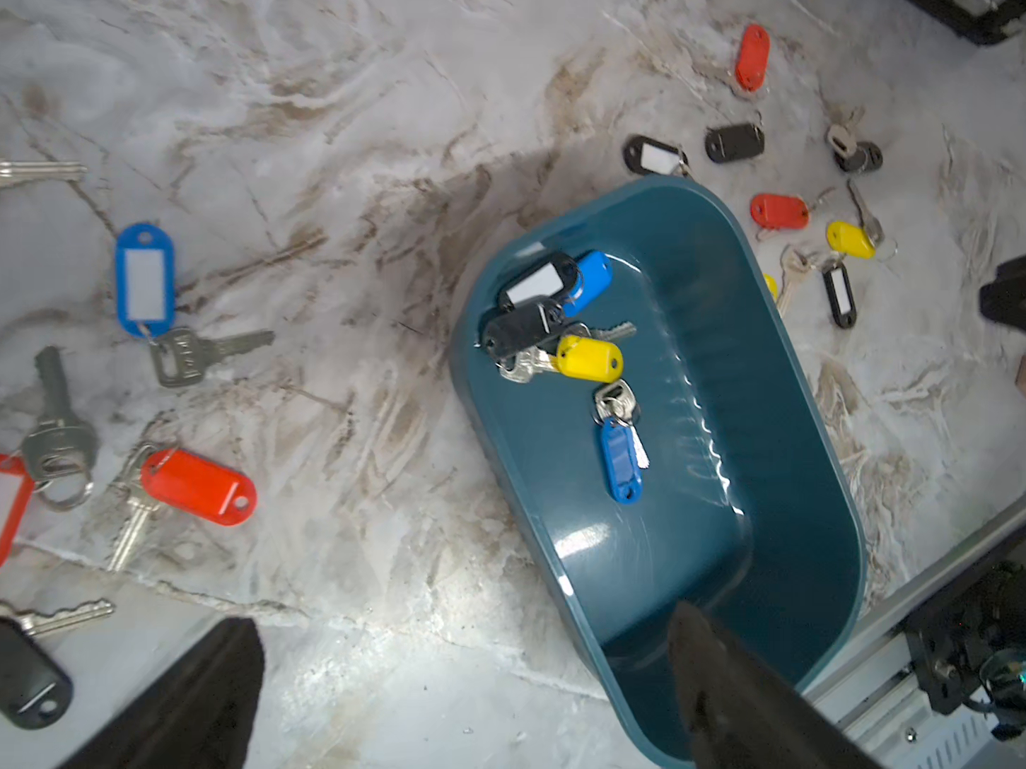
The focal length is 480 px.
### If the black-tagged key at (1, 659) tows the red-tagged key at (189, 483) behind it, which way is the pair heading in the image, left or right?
left

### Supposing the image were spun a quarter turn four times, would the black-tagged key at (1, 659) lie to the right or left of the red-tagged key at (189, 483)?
left

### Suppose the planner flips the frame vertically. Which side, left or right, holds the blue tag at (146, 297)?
left

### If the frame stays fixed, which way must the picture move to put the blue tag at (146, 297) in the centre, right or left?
right

